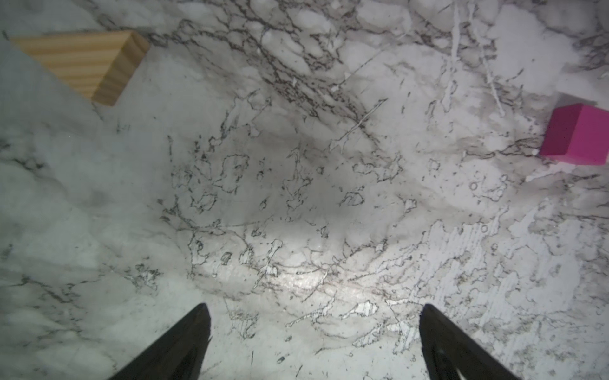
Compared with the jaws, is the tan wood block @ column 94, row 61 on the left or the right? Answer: left
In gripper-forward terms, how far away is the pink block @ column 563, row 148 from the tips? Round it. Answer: 7cm
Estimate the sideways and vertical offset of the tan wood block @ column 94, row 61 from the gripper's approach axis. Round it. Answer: left: 11cm / up: 10cm
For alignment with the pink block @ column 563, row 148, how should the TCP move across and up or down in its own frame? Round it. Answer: right: 16cm / up: 5cm
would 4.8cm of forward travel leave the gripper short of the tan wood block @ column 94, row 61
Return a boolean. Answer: true
